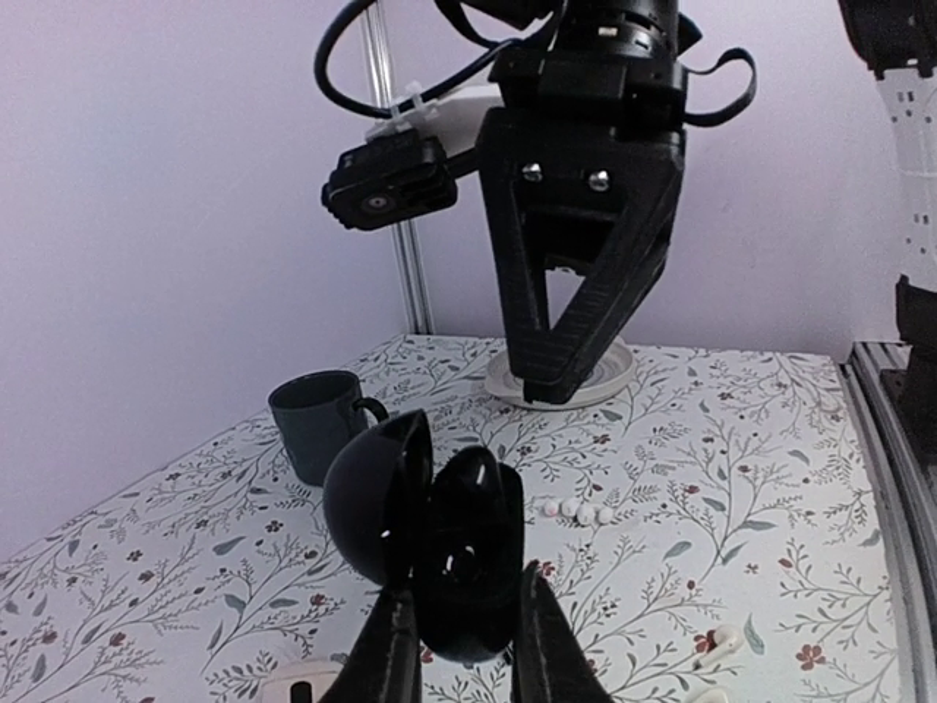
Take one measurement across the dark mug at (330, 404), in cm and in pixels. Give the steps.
True size ≈ 9.8 cm
Endpoints: (285, 450), (357, 378)
Size in pixels = √((357 - 285)² + (450 - 378)²) = 102 px
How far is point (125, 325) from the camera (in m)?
0.476
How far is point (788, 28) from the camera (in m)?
0.469
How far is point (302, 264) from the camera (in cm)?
70.2
